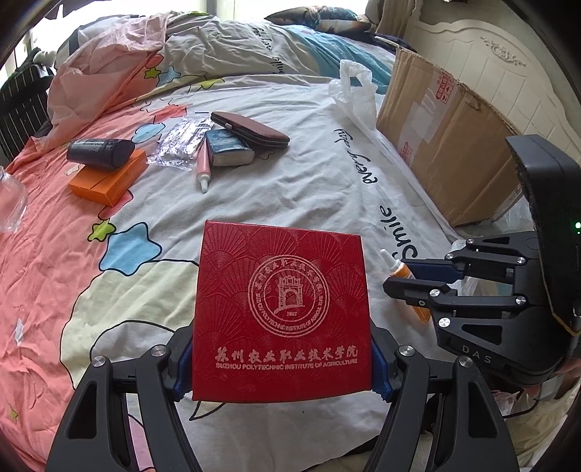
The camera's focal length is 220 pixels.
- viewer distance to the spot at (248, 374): 7 cm.
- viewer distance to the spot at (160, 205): 20 cm.
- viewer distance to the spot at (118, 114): 32 cm.
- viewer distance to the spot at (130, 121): 29 cm.
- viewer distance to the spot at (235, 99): 34 cm.
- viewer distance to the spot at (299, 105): 34 cm.
